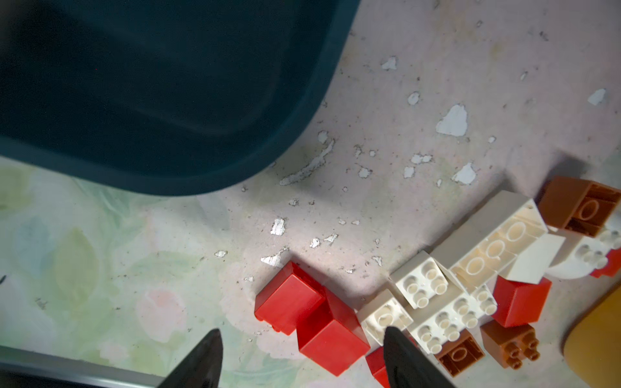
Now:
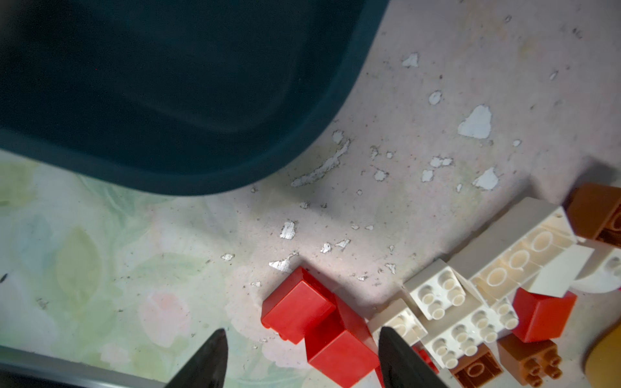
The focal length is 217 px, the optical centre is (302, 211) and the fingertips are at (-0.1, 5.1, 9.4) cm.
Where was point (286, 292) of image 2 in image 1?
[278, 286]
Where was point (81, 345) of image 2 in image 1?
[81, 342]
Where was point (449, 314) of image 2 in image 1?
[433, 302]
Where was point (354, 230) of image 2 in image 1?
[341, 225]
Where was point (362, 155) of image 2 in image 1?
[346, 153]
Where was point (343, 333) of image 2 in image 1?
[332, 323]
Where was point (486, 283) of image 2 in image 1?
[466, 272]
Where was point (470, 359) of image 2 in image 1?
[453, 344]
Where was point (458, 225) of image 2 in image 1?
[439, 218]
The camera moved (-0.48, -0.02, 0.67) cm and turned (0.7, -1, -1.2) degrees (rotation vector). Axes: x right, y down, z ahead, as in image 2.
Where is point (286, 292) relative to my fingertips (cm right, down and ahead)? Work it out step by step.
In image 1: (278, 286)
Lens distortion: small
Without the rotation = (278, 286) rotated by (-0.7, 1, 1.2) degrees = (280, 288)
Parallax in x = 280 - 286 = -6 px, too small to triangulate
Depth by eye ~ 13.5 cm
Right of the camera ~ -1.0 cm
Down from the camera ~ 4.7 cm
From the fingertips = (right, down, depth) - fingertips = (-1.0, 4.7, 13.5) - (-0.1, 5.1, 9.4) = (-0.9, -0.4, 4.1) cm
Between the fingers? no
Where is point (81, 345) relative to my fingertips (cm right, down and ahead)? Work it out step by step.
In image 1: (81, 342)
Lens distortion: small
Without the rotation = (81, 342) rotated by (-0.7, 1, 1.2) degrees = (84, 339)
Parallax in y = 339 - 345 = -6 px, too small to triangulate
Depth by eye ~ 14.7 cm
Right of the camera ~ -15.0 cm
Down from the camera ~ 8.4 cm
From the fingertips = (right, down, depth) - fingertips = (-15.0, 8.4, 14.7) - (-0.1, 5.1, 9.4) = (-14.9, 3.3, 5.3) cm
Between the fingers? no
